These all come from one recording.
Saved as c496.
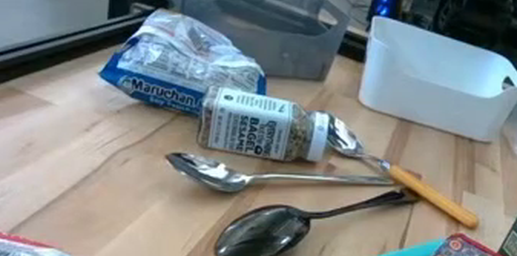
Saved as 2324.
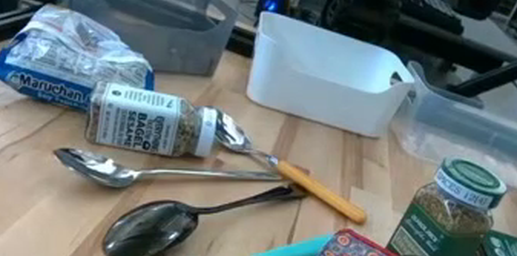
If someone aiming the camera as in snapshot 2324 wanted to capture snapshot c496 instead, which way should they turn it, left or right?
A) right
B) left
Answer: B
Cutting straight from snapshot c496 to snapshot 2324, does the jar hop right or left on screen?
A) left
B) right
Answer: A
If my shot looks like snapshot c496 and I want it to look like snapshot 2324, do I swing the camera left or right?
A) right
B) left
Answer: A
